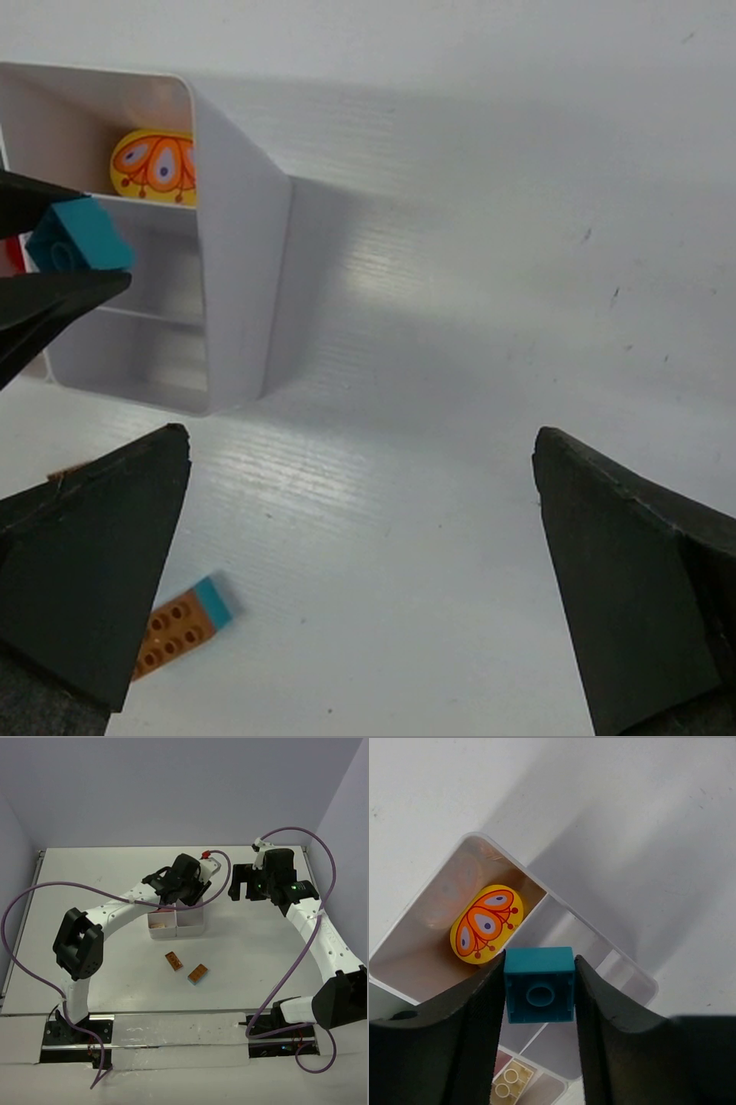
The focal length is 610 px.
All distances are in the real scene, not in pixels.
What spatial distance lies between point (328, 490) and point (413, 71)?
0.252 m

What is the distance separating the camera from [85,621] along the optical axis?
10.0 centimetres

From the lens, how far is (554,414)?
1.099 feet

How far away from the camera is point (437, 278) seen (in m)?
0.348

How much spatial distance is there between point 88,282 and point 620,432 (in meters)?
0.271

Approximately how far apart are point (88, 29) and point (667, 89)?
36.2 cm

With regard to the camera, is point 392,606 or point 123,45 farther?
point 123,45

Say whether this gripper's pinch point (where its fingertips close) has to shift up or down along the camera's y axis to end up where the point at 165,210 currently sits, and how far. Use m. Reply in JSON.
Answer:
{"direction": "up", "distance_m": 0.090}

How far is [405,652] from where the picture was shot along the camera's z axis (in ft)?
1.179

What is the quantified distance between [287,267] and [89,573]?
284 mm

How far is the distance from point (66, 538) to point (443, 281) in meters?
0.279

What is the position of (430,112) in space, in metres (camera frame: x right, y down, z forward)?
(0.036, -0.147, 0.345)

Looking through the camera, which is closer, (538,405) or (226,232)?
(226,232)

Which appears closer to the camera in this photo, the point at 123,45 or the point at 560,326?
the point at 560,326

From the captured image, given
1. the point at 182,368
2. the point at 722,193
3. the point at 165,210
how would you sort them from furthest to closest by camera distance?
the point at 182,368
the point at 722,193
the point at 165,210

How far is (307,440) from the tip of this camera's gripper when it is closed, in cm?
22.4

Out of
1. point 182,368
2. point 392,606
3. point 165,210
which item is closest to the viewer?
point 165,210

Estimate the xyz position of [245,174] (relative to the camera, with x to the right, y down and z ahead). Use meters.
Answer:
(-0.060, -0.095, 0.296)

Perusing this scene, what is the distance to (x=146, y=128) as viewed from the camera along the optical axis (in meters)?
0.313

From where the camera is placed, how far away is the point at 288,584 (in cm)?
37.5

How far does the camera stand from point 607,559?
99 mm

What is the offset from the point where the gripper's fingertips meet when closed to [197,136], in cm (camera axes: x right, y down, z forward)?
(-6.7, -11.1, 9.5)

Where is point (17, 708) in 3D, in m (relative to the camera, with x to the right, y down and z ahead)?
(-0.048, 0.047, 0.083)

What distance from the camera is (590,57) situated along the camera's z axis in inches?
12.74

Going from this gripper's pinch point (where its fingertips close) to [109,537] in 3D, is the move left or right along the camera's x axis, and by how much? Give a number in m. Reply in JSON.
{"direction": "left", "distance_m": 0.044}

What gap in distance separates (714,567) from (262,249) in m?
0.298

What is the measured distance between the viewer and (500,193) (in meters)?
0.338
